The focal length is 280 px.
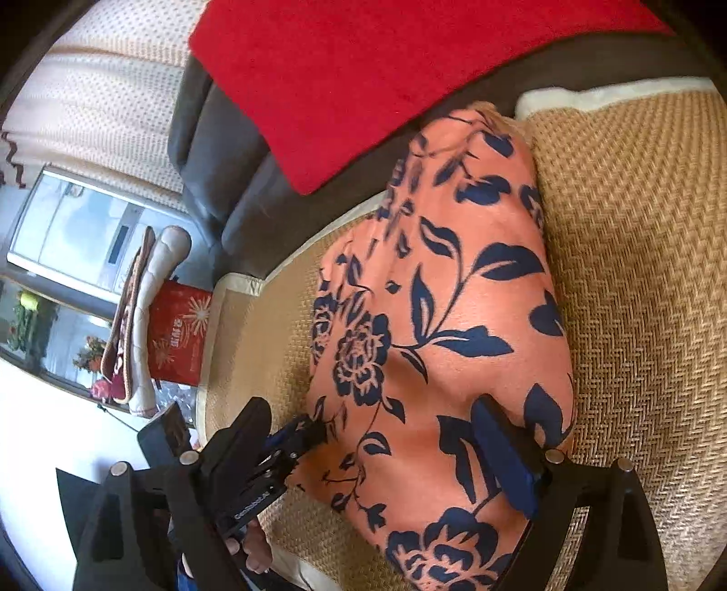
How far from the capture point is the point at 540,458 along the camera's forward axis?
0.067 meters

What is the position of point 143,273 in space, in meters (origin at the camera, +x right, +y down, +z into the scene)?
(-0.596, -0.106, 0.557)

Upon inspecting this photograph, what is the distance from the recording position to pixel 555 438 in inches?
3.32

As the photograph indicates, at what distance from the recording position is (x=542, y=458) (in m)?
0.066

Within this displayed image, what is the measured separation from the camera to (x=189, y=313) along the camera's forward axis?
2.236 ft

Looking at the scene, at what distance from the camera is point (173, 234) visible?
0.608 m

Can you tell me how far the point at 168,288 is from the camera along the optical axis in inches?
25.15

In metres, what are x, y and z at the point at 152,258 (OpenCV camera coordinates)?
(-0.577, -0.146, 0.571)

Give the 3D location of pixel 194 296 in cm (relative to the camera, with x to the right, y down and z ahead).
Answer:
(-50.3, -5.0, 69.3)

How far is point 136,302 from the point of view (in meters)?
0.540

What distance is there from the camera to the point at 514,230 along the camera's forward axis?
0.117 meters

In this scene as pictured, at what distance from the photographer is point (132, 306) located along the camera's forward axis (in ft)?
1.725
